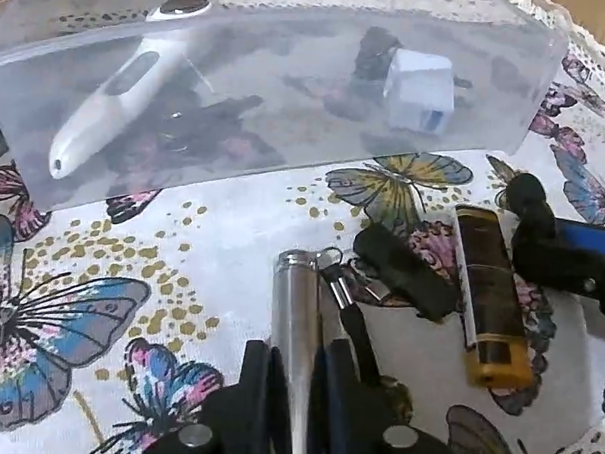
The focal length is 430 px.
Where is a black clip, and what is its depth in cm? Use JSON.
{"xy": [405, 270], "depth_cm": 15.3}
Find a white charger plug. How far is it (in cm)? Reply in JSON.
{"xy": [422, 92], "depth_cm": 17.2}
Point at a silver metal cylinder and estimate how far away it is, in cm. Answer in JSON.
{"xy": [296, 424], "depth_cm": 10.3}
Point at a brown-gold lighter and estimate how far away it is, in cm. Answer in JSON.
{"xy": [492, 305], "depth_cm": 13.9}
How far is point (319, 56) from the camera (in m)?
0.142
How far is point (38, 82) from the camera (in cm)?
11.0
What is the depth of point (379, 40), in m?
0.143
